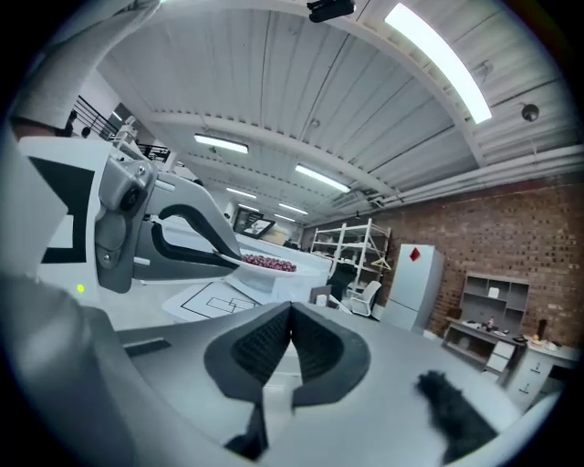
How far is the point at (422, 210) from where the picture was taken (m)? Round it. 2.0 m.
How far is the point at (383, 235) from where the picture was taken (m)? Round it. 2.7 m.
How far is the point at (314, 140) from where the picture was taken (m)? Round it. 2.1 m.
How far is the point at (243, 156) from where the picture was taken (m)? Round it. 3.0 m.
